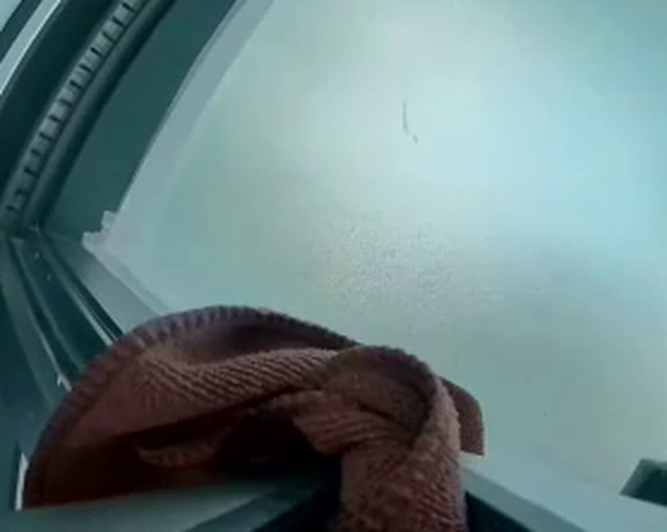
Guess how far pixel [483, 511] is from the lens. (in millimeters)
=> 62 mm
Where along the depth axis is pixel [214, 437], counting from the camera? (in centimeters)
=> 8.7 cm
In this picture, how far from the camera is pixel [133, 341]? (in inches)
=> 3.4 in
